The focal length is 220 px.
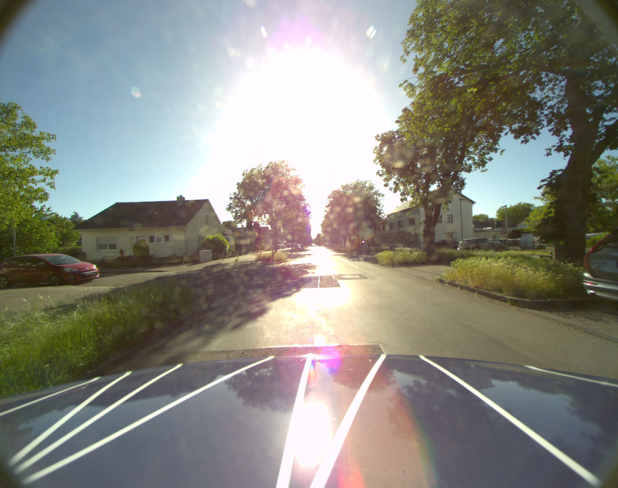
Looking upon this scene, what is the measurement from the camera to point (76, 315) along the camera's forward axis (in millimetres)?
4558

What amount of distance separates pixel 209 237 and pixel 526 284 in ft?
81.5

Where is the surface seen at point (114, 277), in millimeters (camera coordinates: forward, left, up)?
(12926, 11651, -1867)

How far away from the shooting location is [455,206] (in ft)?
119

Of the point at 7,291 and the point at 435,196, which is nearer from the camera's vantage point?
the point at 7,291

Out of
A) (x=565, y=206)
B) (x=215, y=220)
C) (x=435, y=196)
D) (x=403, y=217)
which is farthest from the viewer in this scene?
(x=403, y=217)

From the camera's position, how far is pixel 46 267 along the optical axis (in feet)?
33.1

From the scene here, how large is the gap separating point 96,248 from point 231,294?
934 inches

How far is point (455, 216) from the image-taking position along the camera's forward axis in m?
36.4

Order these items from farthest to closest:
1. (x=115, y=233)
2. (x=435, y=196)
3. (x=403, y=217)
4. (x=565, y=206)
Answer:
(x=403, y=217)
(x=115, y=233)
(x=435, y=196)
(x=565, y=206)

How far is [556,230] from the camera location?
6.19 meters

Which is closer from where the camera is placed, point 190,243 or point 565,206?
point 565,206

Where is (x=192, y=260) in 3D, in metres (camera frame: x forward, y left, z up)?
(19.39, 10.57, -1.26)

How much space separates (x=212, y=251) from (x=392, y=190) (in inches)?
731

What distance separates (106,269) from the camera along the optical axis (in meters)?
16.8

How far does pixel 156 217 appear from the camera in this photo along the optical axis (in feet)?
74.6

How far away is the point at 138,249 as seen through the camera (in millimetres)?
18108

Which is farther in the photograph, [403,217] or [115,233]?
[403,217]

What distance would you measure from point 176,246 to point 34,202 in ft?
34.9

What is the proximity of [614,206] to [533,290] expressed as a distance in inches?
1778

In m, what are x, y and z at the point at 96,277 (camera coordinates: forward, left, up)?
(11.20, 11.02, -1.61)

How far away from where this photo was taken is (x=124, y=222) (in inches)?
863

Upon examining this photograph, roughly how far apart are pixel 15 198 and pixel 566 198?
2027 centimetres
